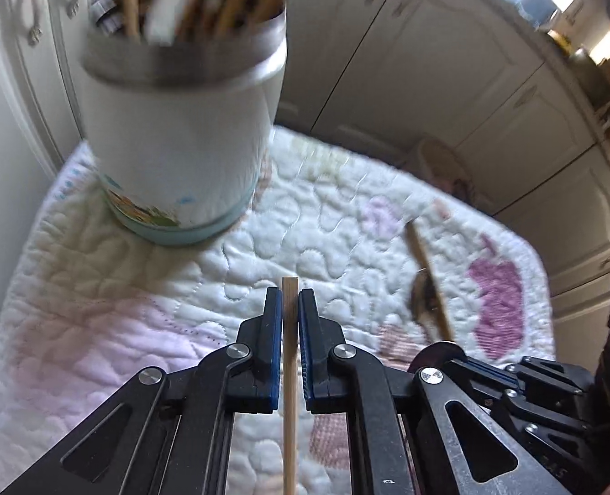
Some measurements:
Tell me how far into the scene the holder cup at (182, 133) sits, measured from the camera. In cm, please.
8.5 centimetres
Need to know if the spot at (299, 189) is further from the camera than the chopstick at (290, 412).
yes
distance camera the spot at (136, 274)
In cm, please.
14.4 centimetres
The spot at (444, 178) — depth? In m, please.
0.842 metres
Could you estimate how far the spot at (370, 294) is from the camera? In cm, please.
19.4 centimetres
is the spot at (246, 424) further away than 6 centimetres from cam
yes
